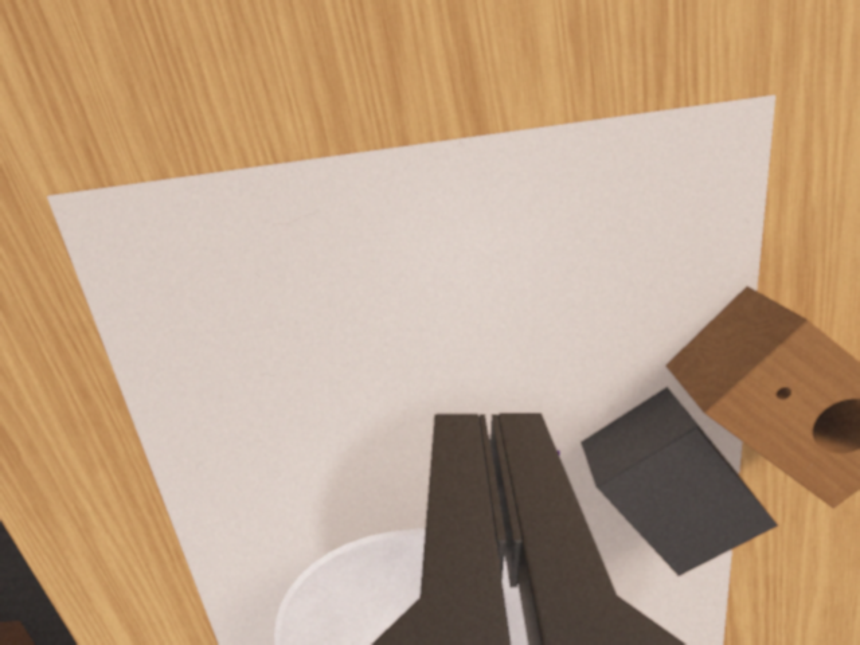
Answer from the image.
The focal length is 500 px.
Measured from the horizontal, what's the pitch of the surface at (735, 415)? 0 degrees
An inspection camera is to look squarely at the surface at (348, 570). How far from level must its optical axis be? 52 degrees
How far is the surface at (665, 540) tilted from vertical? 90 degrees
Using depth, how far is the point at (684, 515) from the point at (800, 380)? 3 in
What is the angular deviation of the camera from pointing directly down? 21 degrees
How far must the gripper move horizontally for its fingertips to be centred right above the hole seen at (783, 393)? 5 in
